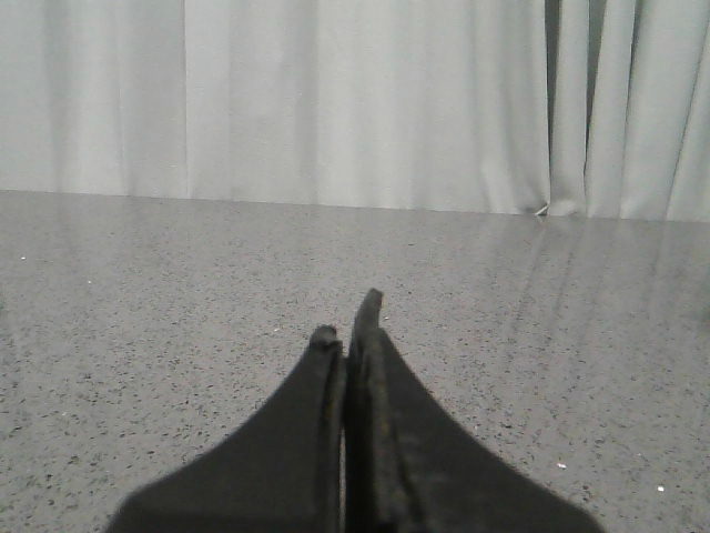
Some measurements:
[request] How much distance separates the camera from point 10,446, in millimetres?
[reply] 261
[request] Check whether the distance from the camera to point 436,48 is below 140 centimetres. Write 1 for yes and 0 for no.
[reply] 1
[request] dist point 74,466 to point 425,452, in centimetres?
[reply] 24
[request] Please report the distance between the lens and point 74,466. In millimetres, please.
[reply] 250
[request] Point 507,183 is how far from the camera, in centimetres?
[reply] 80
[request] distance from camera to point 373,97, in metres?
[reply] 0.76
